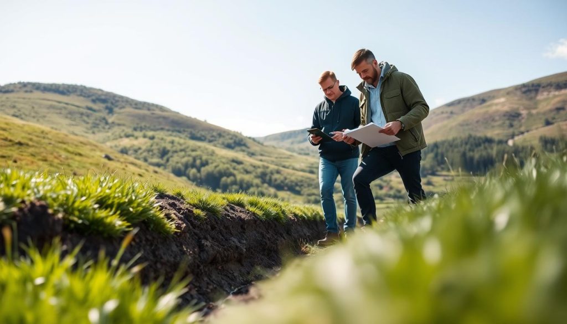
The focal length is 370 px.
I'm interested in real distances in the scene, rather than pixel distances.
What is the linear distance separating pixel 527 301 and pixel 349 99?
25.1ft

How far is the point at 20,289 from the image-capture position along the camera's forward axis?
214 centimetres

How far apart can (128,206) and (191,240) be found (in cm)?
128

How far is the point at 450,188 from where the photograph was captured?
503 centimetres

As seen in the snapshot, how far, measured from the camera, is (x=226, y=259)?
6.01 m

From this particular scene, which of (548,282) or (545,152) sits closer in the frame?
(548,282)

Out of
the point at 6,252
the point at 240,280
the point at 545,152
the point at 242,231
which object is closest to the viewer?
the point at 6,252

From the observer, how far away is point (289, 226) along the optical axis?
9.84 meters

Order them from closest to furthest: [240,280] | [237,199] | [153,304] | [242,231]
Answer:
[153,304]
[240,280]
[242,231]
[237,199]

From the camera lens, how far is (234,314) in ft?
5.31

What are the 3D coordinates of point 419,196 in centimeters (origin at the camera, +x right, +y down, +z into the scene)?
(221, 57, 602)

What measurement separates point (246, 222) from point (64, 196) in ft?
13.8

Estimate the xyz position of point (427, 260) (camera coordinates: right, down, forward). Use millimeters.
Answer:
(542, 370, 1396)

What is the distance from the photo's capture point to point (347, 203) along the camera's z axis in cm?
824

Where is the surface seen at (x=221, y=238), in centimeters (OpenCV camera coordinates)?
(-105, 130, 627)

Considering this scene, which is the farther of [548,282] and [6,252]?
[6,252]

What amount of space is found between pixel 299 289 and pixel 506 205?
1218mm

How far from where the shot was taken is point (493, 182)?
11.5ft

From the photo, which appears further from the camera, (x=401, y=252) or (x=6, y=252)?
(x=6, y=252)

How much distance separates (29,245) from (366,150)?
5.56m

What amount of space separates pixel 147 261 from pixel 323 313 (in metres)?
3.35

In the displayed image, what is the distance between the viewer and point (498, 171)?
419 centimetres

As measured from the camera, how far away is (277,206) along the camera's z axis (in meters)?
10.1
